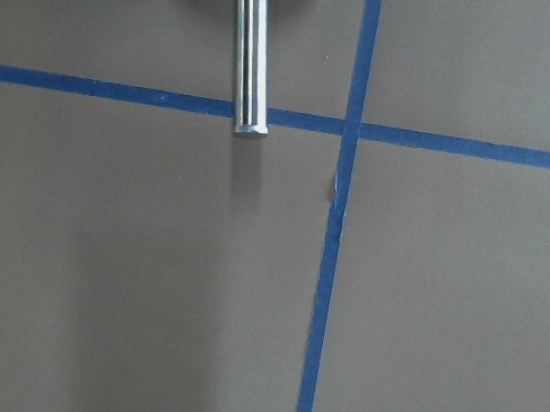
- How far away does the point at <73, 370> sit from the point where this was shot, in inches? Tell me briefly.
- Around 13.0 inches.
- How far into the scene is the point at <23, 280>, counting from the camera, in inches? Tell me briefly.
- Looks like 12.9 inches.
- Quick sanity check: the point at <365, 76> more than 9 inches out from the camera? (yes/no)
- yes
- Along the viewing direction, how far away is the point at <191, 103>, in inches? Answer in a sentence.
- Its depth is about 12.7 inches.
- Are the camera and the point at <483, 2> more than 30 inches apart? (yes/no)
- no
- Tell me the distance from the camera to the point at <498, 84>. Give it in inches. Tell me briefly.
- Looks like 12.7 inches.
